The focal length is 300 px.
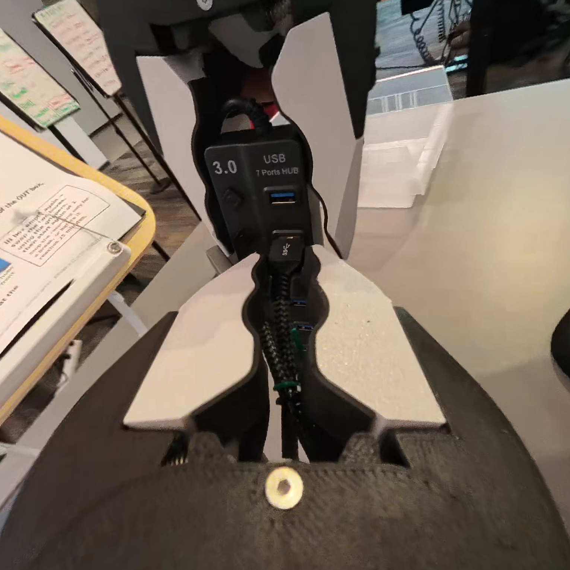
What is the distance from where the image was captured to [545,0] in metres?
1.94

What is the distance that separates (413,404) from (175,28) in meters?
0.14

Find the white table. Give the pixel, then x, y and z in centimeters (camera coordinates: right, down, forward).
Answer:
(509, 192), at (28.0, -11.6, 37.2)

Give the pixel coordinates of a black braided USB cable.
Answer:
(278, 328)

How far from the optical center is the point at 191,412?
0.06 metres

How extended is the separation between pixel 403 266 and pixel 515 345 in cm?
13.6

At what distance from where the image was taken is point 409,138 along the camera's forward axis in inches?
20.59

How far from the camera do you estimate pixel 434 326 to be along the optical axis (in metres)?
0.30

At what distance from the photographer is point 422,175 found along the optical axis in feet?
1.25

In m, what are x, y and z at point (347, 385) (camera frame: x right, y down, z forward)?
(0.014, 0.023, 0.070)

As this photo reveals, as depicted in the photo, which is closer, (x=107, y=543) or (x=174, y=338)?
(x=107, y=543)

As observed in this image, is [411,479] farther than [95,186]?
No

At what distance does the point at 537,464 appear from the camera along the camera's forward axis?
0.21 m

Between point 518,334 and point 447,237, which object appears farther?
point 447,237

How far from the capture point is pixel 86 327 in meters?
1.87

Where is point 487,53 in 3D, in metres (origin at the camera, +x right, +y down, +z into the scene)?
(0.927, -1.064, 1.352)

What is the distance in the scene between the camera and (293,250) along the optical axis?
0.13 metres

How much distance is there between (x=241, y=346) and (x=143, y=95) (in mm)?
119

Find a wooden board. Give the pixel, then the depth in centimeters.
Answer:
[140,218], 30.7 centimeters

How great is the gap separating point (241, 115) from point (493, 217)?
348 mm
